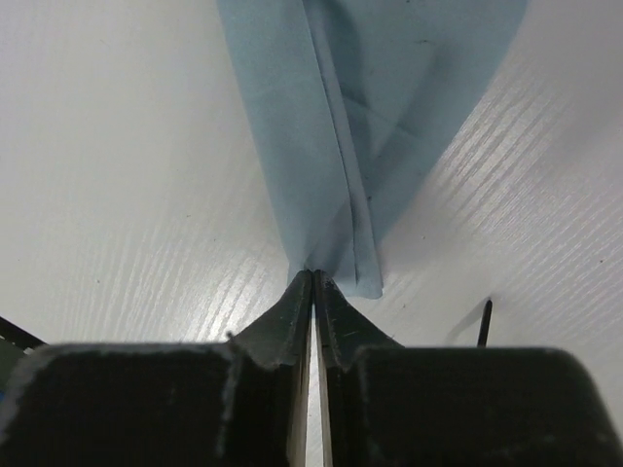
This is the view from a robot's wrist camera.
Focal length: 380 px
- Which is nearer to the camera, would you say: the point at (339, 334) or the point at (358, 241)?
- The point at (339, 334).
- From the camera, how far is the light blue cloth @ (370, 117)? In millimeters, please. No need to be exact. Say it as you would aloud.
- One hundred thirty-two millimetres.
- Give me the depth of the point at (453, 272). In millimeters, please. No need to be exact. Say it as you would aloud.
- One hundred forty-nine millimetres.
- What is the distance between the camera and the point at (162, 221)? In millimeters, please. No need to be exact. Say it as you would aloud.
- One hundred sixty-eight millimetres.
